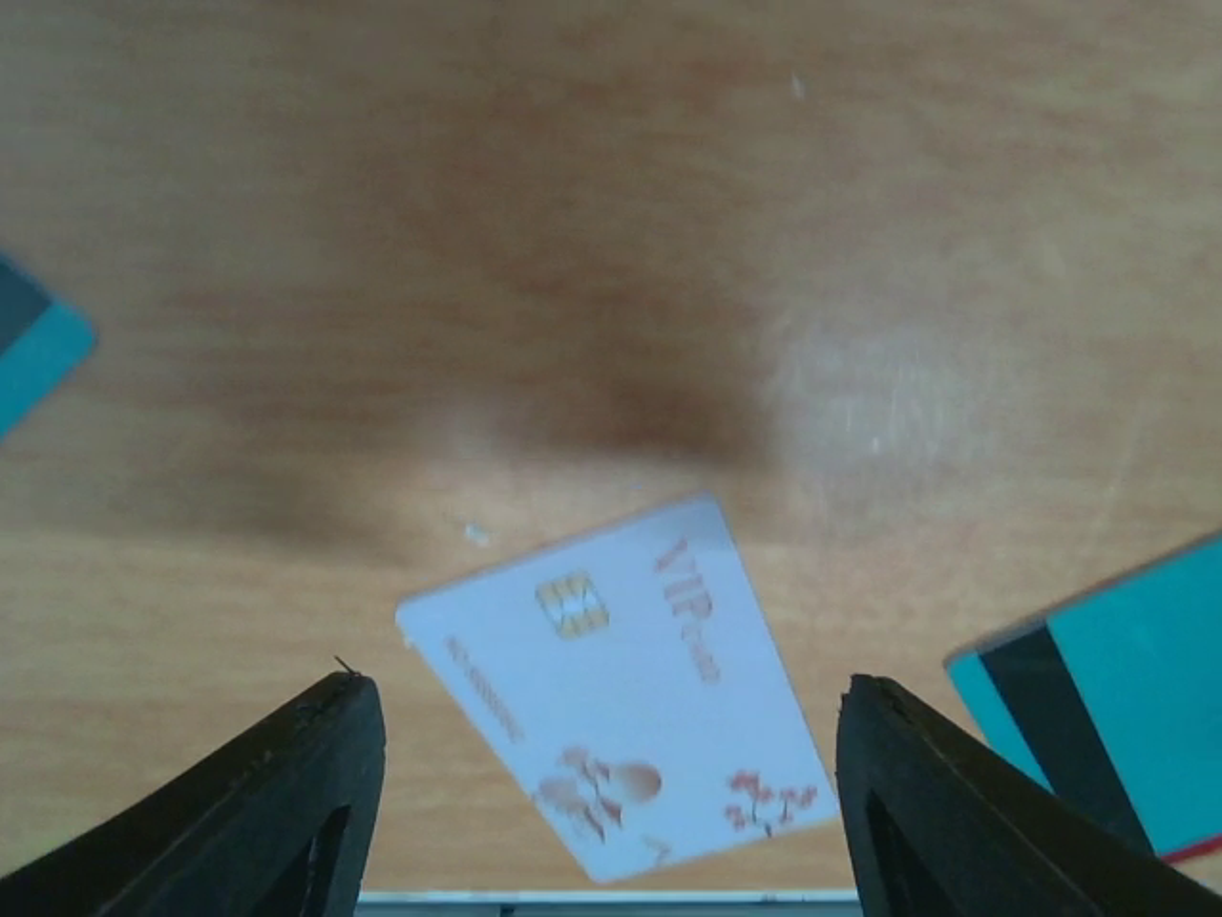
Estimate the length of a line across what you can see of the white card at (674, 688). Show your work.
Physical span ≈ 5.4 cm
Opposite edges: (497, 752), (776, 652)
Span in the image = √((776 - 497)² + (752 - 652)²) = 296 px
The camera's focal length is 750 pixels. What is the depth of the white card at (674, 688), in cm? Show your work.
Depth = focal length · physical span / span in the image = 750 · 5.4 / 296 = 13.7 cm
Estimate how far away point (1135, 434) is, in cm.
10.8
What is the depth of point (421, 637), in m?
0.122
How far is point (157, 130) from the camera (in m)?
0.082
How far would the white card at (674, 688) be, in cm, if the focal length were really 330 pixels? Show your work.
Depth = focal length · physical span / span in the image = 330 · 5.4 / 296 = 6.0 cm
